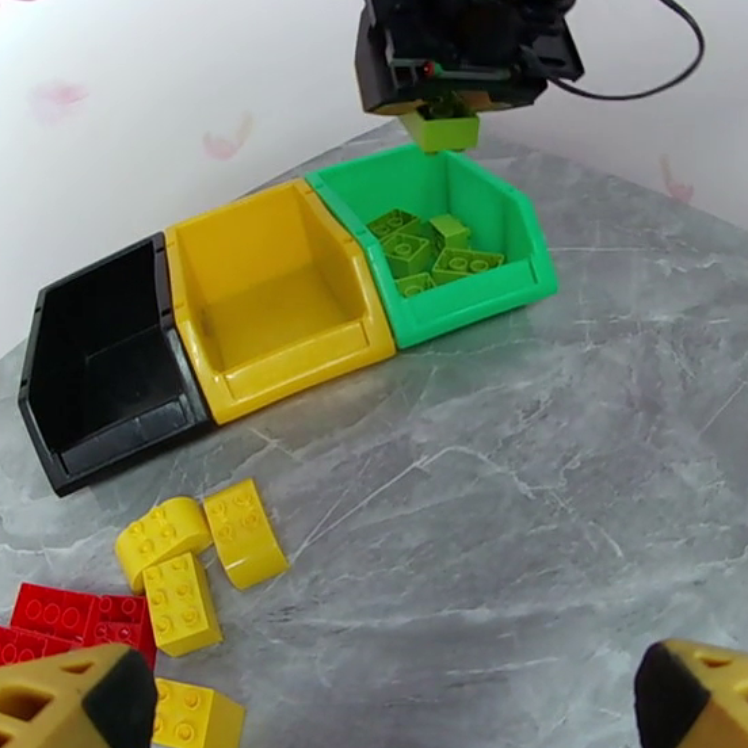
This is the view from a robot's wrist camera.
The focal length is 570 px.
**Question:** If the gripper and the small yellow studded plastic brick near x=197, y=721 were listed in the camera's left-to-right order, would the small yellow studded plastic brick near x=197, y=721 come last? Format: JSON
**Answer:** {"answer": "no"}

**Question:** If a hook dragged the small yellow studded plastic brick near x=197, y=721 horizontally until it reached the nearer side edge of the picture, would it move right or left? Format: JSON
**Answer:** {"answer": "left"}

